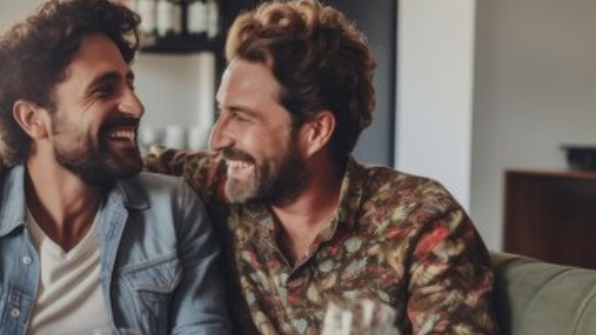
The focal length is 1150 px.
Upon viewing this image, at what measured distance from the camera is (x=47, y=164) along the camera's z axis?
7.02ft

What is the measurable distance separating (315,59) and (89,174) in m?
0.48

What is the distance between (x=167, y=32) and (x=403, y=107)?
1.20m

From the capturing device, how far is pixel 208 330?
6.58ft

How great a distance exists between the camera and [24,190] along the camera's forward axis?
6.76ft

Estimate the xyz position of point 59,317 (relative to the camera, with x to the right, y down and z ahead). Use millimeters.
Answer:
(-413, 259, 1975)

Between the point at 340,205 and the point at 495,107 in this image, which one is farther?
the point at 495,107

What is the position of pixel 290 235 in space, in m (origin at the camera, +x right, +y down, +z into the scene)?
(-0.01, 0.13, 2.16)

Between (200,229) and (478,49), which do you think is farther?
(478,49)

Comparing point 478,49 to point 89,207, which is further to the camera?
point 478,49

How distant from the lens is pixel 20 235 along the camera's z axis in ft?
6.54

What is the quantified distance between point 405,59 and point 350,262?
3328 millimetres

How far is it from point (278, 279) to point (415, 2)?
3.37 meters

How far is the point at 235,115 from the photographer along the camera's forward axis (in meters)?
2.21

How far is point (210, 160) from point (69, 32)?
380 mm

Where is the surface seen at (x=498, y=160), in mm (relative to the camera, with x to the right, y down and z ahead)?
(892, -29, 5145)

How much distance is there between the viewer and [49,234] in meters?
2.06

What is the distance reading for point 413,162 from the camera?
5.27 metres

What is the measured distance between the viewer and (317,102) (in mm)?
2204

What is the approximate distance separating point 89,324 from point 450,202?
0.67 metres

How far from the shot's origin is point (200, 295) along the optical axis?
6.70ft
